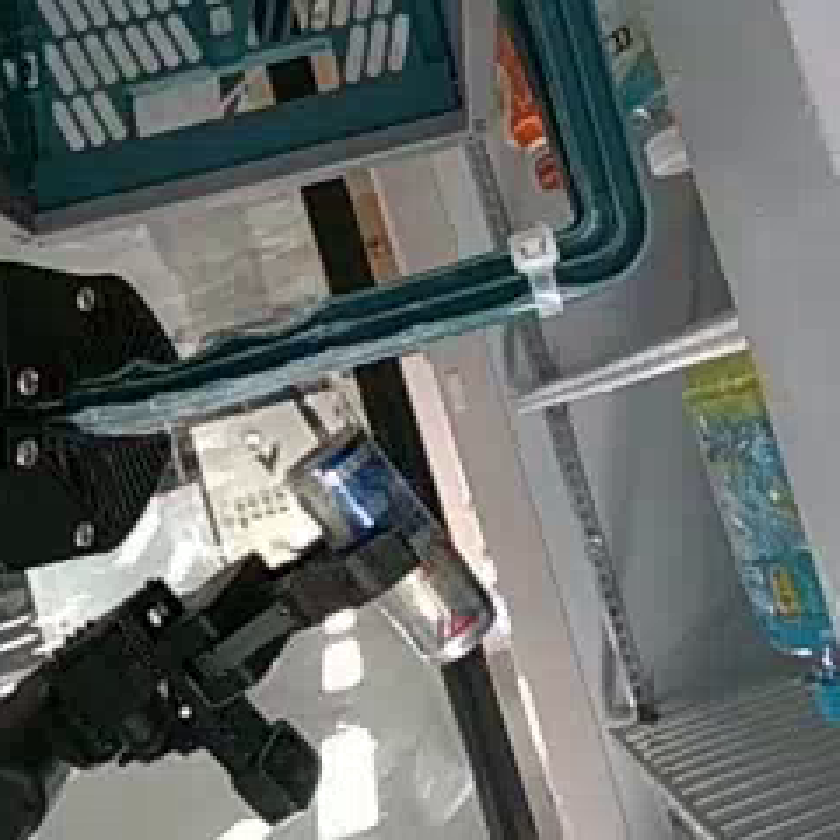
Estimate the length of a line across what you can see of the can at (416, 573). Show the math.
Real size ~ 13.6 cm
Edges: (319, 450), (473, 645)
Size in the image = sqrt((473 - 319)**2 + (645 - 450)**2) = 248 px
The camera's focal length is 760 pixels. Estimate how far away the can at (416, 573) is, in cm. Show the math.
Depth = focal length * real size / size in the image = 760 * 13.6 / 248 = 41.7 cm
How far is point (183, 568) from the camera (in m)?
0.750
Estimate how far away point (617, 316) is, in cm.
66.6
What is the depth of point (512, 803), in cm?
64.1
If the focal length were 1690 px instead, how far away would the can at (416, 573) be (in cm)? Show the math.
Depth = focal length * real size / size in the image = 1690 * 13.6 / 248 = 92.7 cm
